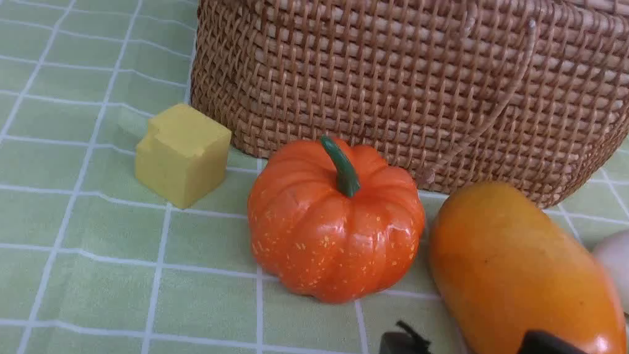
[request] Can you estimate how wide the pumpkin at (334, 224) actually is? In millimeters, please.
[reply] Approx. 78 millimeters.
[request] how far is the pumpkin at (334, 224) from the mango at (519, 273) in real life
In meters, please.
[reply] Approx. 0.078 meters.
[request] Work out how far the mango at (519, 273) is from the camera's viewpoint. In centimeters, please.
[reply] Approx. 23.1 centimeters.
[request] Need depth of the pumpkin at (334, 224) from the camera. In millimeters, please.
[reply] Approx. 231 millimeters.
